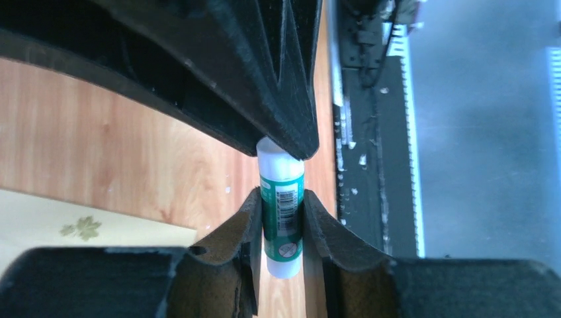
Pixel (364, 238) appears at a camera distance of 385 mm.
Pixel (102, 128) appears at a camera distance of 291 mm.
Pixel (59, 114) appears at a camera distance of 280 mm.
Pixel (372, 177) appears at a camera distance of 392 mm.
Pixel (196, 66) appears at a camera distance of 59 mm.
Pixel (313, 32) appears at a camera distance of 97 mm.
